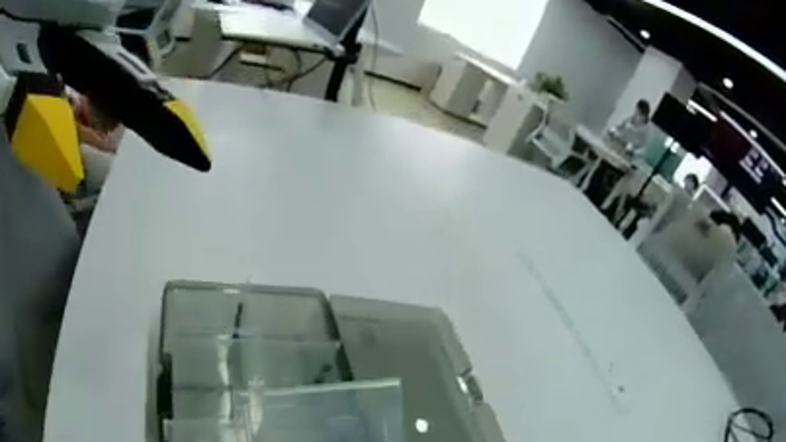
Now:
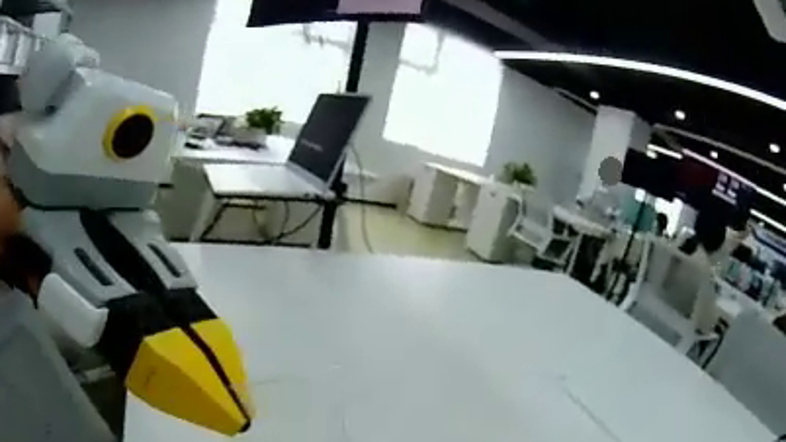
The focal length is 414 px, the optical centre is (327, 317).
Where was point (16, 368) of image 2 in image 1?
out of view
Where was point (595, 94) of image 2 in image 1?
[645, 34]
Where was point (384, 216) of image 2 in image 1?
[407, 96]
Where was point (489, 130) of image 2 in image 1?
[530, 37]
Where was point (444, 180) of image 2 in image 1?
[473, 74]
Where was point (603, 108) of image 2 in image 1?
[651, 49]
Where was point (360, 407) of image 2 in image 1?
[321, 236]
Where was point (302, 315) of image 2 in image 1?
[285, 151]
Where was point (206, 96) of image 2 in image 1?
out of view
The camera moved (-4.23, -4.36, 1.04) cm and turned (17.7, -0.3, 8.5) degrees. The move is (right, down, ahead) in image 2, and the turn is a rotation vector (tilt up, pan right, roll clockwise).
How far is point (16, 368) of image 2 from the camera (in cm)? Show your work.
In image 1: out of view, so can't triangulate
Depth ≈ 22.3 cm
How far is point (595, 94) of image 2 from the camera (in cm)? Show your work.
In image 1: (645, 34)
Lens distortion: too large to triangulate
Depth ≈ 437.7 cm
